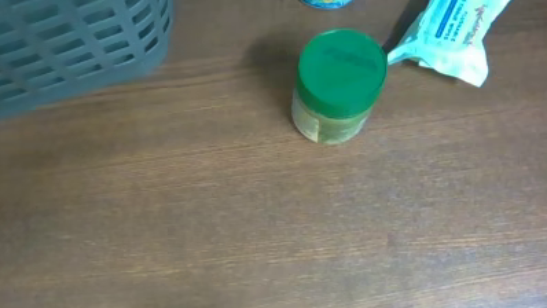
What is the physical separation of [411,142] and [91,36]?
0.292 m

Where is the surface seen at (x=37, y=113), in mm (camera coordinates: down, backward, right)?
(-42, -426, -239)

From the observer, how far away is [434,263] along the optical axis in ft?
1.271

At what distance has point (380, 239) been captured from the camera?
0.393m

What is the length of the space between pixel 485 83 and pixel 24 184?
17.53 inches

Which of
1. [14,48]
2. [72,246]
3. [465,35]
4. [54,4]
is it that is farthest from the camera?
[465,35]

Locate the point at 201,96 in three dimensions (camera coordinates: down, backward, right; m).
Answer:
(-0.056, -0.435, -0.071)

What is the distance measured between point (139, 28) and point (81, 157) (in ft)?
0.456

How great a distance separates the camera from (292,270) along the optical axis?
38.2 cm

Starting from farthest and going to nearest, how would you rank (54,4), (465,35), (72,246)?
(465,35) → (72,246) → (54,4)

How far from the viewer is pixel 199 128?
424mm

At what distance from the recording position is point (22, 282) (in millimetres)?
369

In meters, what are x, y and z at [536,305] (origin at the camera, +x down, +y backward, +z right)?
(0.121, -0.379, 0.206)

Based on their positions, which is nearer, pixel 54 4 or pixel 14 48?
pixel 54 4

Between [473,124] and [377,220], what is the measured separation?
0.126m

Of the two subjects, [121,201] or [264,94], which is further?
[264,94]

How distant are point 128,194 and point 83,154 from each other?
0.207ft

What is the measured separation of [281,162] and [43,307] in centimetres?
25.0

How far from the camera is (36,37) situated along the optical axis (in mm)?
322

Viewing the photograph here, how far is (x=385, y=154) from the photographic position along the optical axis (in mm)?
419

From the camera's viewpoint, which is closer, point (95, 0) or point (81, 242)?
point (95, 0)

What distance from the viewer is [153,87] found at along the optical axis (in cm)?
43.8

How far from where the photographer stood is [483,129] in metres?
0.430
